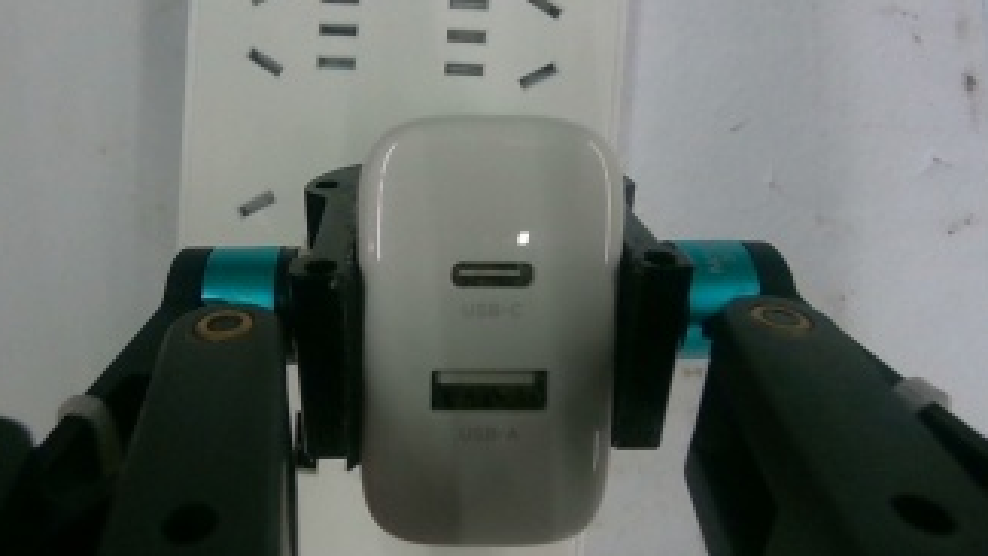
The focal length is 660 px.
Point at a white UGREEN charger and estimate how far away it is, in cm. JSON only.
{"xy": [487, 202], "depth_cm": 9.2}
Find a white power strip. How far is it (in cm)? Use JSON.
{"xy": [393, 7], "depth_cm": 12.9}
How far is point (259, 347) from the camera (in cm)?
7.4
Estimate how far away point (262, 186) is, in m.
0.133
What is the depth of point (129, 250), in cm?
16.6
